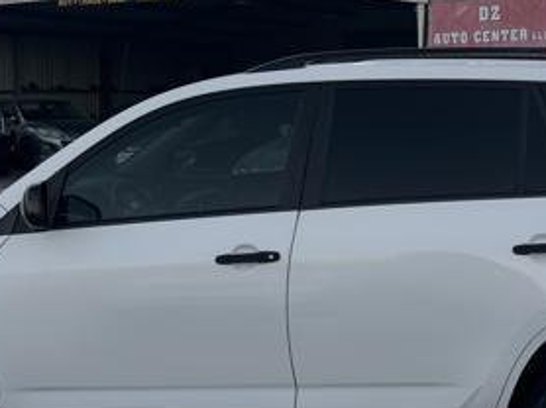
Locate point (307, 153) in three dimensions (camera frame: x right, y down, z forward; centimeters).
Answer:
(13, -19, 364)

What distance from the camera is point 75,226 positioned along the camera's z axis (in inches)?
146

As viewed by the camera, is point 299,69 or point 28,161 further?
point 28,161

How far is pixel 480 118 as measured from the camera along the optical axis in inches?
140

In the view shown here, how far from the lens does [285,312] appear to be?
350 centimetres

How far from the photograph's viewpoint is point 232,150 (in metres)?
3.79

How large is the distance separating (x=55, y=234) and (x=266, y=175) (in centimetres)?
83

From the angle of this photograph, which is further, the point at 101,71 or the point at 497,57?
the point at 101,71

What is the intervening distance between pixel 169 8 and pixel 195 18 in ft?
7.91

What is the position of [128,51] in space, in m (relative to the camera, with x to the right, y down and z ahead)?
(-4.49, -4.77, 29.67)

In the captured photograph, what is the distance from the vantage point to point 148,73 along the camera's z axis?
30903 mm

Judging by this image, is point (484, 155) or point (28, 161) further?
point (28, 161)

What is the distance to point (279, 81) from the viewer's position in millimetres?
3766

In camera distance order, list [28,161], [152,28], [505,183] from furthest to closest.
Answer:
[152,28] > [28,161] > [505,183]

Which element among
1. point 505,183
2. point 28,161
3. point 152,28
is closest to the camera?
point 505,183

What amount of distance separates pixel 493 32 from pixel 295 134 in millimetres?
11344

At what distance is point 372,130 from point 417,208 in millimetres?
365

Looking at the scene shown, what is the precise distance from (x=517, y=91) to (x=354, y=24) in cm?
2504

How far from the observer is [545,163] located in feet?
11.4

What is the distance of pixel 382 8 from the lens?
23902 millimetres

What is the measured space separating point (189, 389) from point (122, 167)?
2.92ft

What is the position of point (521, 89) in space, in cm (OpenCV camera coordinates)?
(95, -44, 356)

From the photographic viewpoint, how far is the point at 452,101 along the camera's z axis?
3.60 meters
